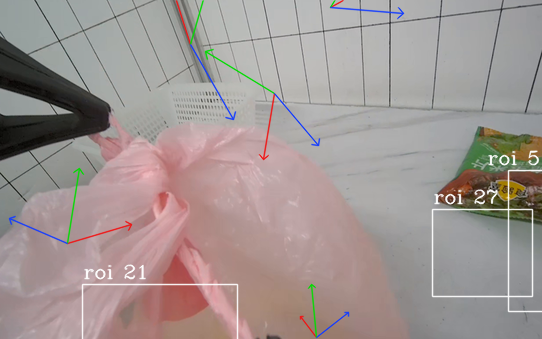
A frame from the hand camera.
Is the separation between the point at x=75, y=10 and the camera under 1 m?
Yep.
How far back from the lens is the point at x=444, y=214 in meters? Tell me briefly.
Estimated at 0.362 m.
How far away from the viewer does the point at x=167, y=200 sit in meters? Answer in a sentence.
I'd say 0.131 m.
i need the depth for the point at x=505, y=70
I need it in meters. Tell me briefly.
Somewhere near 0.485 m.
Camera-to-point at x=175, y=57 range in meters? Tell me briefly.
Depth: 0.822 m.
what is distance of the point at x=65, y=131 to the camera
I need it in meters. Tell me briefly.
Close to 0.164 m.
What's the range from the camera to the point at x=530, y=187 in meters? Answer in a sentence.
I'd estimate 0.324 m.
